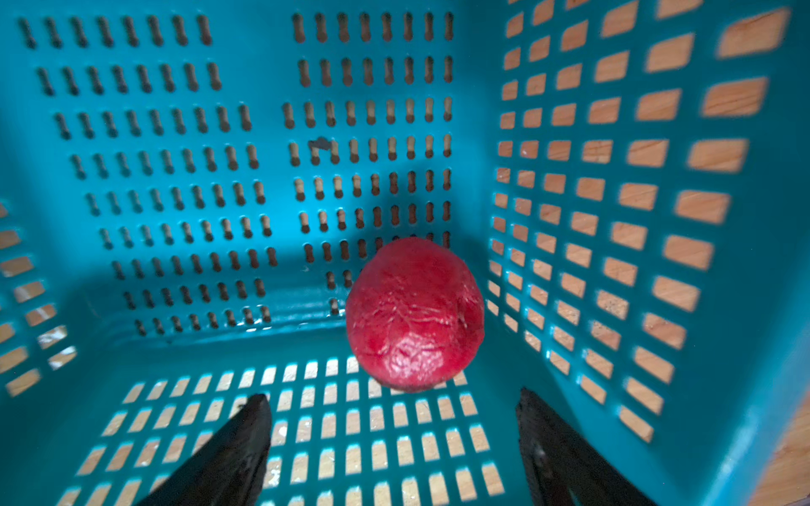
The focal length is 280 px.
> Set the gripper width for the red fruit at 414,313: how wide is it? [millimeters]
Probably around 57mm.
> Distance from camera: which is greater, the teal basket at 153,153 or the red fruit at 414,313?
The teal basket, I'd say.
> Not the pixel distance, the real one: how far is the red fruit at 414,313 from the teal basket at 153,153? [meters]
Roughly 0.129m in a straight line.
